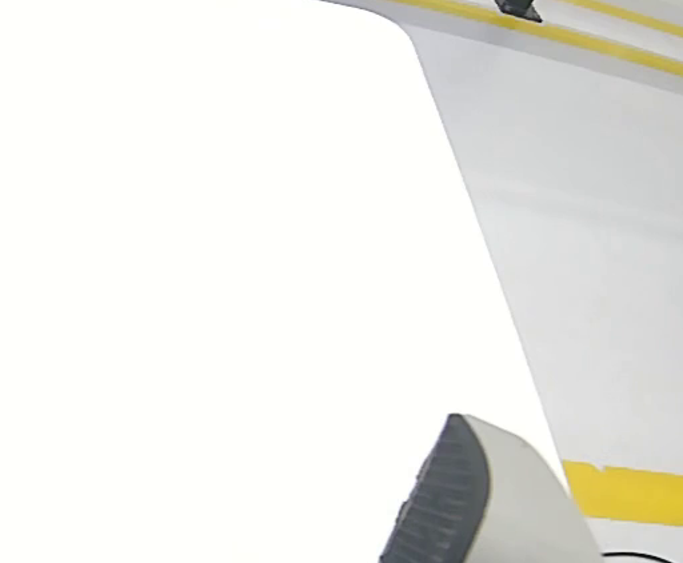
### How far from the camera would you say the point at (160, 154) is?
About 32 cm

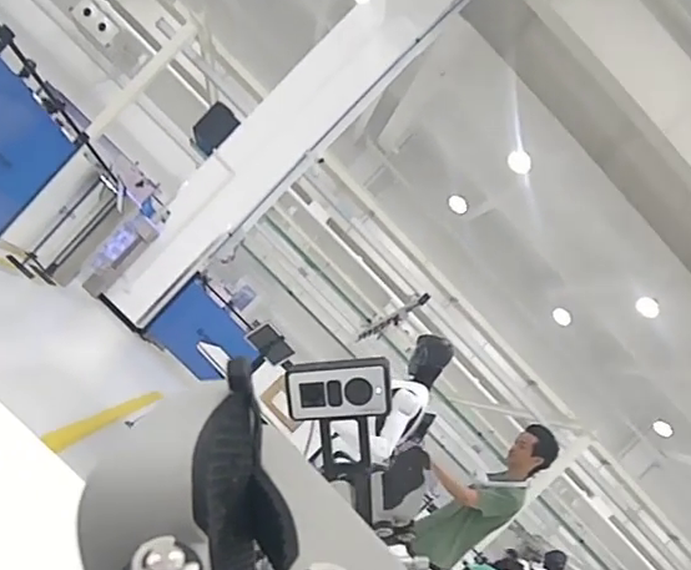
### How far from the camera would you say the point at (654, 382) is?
About 557 cm

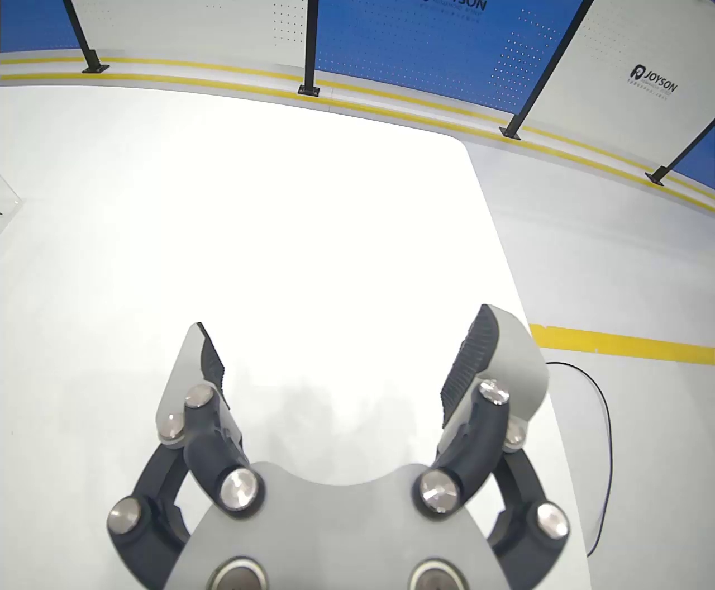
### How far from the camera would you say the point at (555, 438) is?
About 19 cm

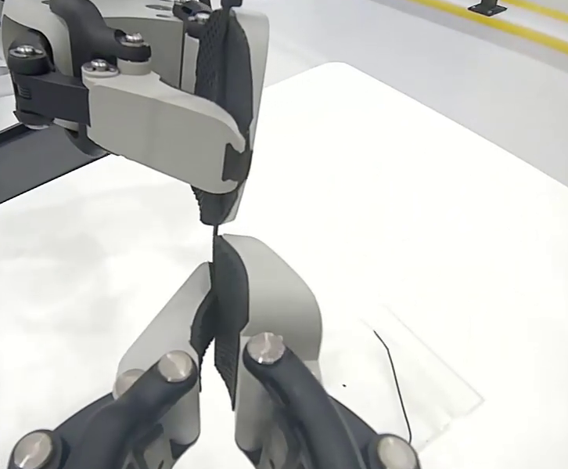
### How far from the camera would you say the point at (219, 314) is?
About 11 cm

